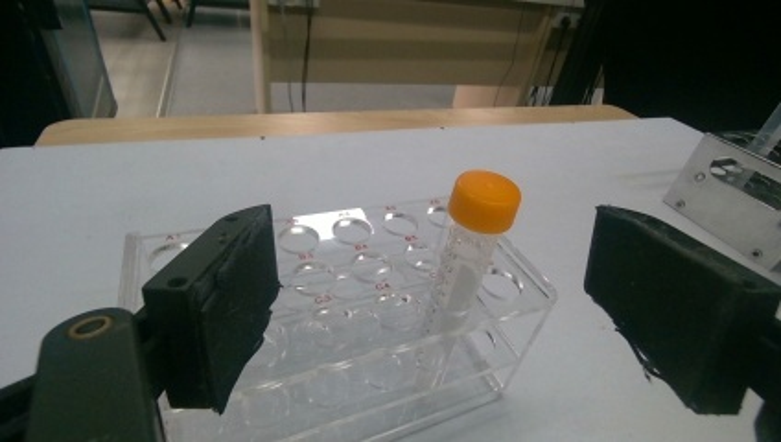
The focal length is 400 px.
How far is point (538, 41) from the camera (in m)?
1.69
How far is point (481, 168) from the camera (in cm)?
39.6
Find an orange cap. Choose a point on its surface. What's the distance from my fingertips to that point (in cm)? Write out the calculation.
Where the fingertips would meet: pixel (423, 246), depth ≈ 11.4 cm
Orange cap: pixel (483, 205), depth ≈ 11.9 cm
Ahead = object depth - fingertip depth = 11.9 - 11.4 = 0.5 cm
Right of the fingertips ≈ 1.8 cm
Down from the fingertips ≈ -1.2 cm
Distance = √(ahead² + right² + down²) = √(0.5² + 1.8² + (-1.2)²) = 2.2 cm
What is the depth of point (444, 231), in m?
0.19
